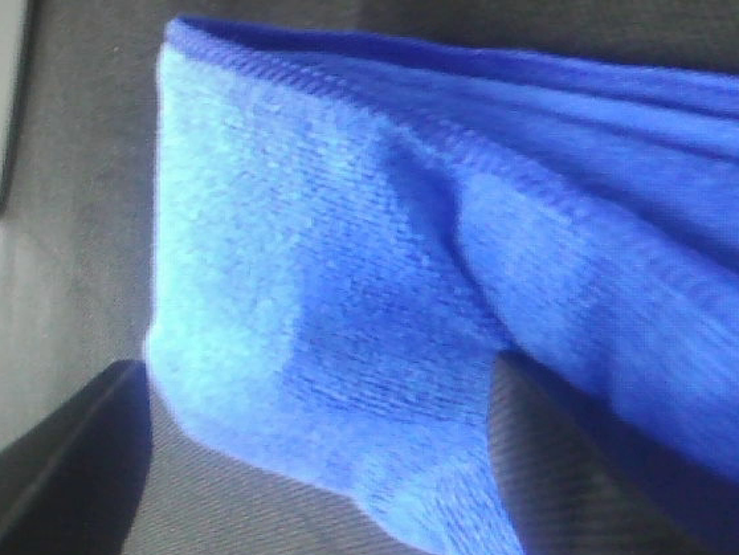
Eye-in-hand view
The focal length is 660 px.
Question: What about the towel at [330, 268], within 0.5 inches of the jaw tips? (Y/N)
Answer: N

